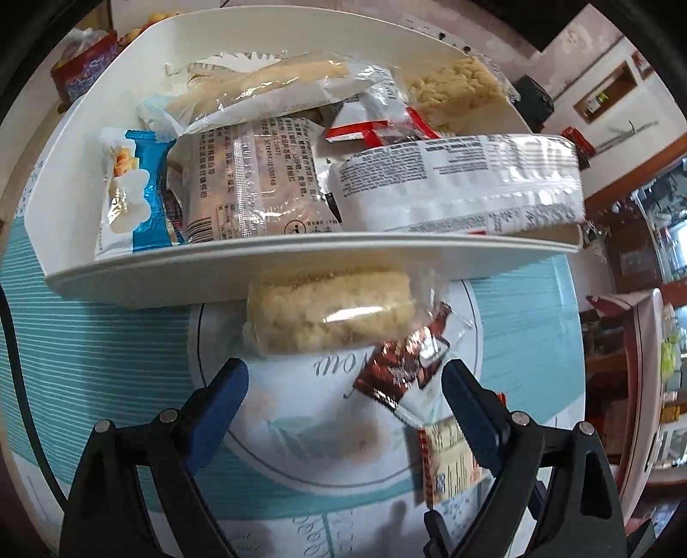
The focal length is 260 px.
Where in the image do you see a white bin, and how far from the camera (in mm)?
(180, 275), 72 mm

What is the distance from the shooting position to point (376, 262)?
0.296ft

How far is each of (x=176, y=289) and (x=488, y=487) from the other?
25.4cm

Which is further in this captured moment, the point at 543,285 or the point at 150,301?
the point at 543,285

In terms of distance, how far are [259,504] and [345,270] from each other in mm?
140

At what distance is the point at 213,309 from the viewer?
0.436 feet

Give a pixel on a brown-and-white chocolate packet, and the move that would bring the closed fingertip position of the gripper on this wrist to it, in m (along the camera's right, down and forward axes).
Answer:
(404,369), offset (0.038, 0.012, 0.021)

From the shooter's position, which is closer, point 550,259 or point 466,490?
point 466,490

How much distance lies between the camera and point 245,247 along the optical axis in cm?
6.2

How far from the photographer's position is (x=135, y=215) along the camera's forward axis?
0.316 ft

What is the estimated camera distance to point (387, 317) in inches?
3.77

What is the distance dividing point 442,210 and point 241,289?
0.095 meters

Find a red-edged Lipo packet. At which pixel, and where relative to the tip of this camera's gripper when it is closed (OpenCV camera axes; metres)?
(447,459), offset (0.068, 0.074, 0.005)

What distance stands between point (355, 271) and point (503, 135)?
0.106 metres

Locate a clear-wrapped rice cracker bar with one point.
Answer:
(331, 309)

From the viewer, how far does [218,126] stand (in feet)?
0.344

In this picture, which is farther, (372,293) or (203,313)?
(203,313)

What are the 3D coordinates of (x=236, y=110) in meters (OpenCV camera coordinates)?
(-0.054, -0.093, 0.104)

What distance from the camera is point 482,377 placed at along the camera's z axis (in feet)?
0.549

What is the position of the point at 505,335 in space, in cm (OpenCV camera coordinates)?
(13.2, 3.5, 18.3)

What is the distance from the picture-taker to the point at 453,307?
0.173 metres
